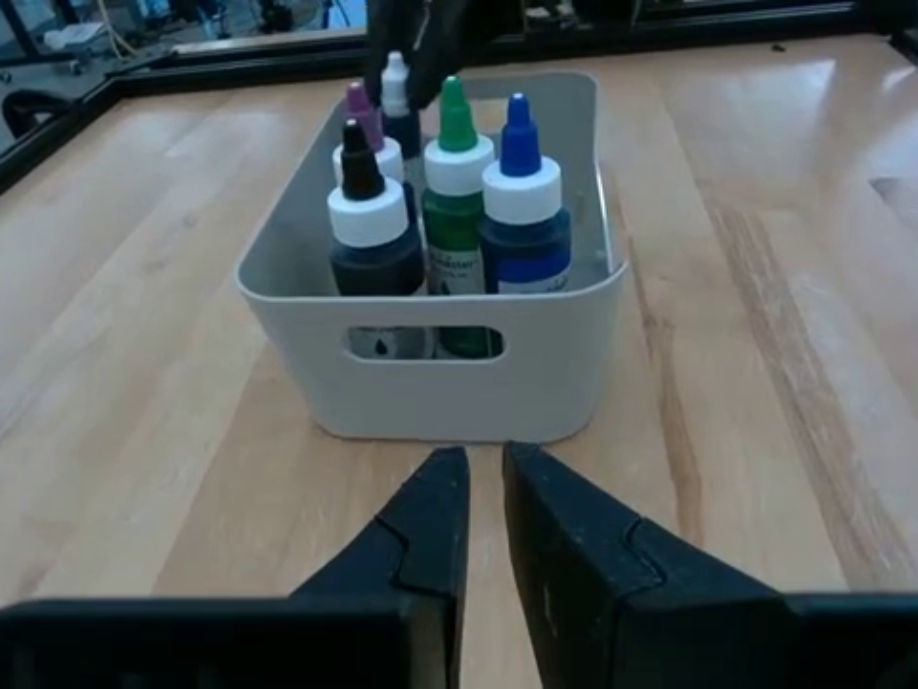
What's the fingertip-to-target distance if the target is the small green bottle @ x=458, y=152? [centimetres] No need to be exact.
15 centimetres
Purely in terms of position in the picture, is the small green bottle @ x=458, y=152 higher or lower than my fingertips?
higher
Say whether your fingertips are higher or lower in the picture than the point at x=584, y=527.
higher
